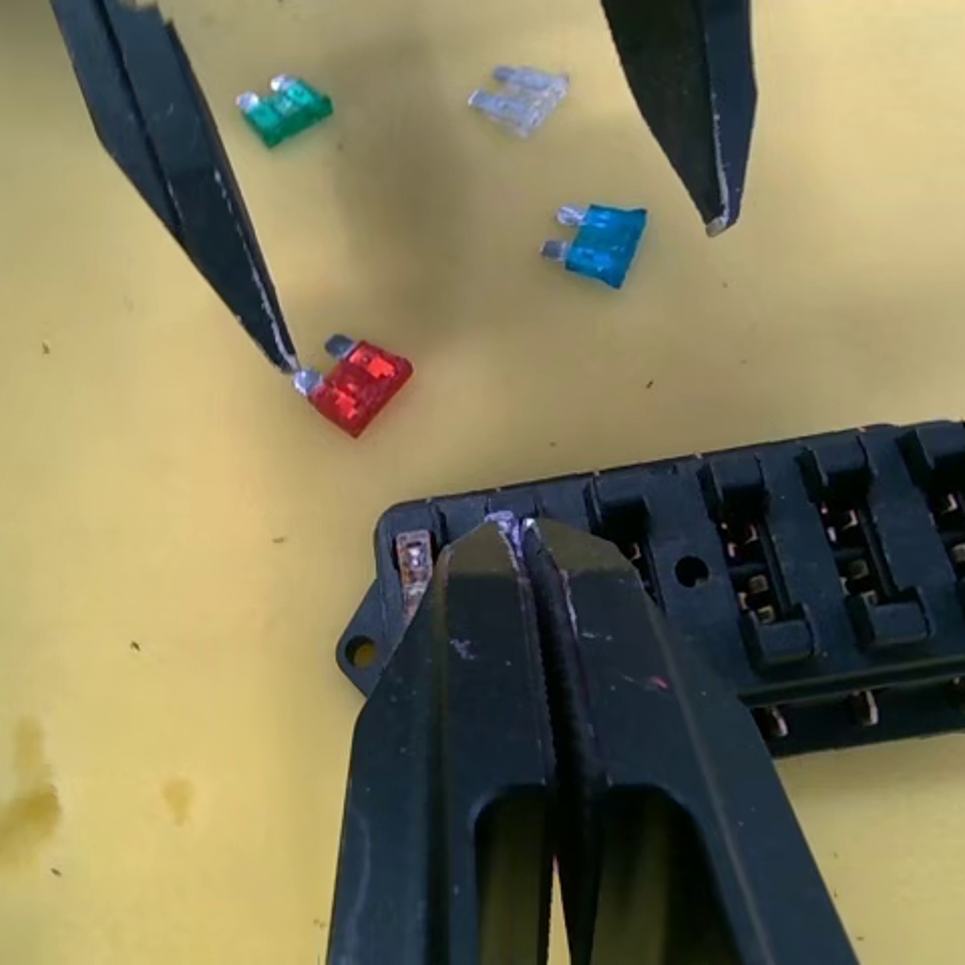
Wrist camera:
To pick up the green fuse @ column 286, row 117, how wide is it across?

Something like 1.8 centimeters.

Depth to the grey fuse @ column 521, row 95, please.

About 18.7 centimeters.

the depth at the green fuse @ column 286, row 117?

I'd say 18.3 centimeters.

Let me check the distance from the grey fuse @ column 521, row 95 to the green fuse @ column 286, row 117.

I'd say 5.7 centimeters.

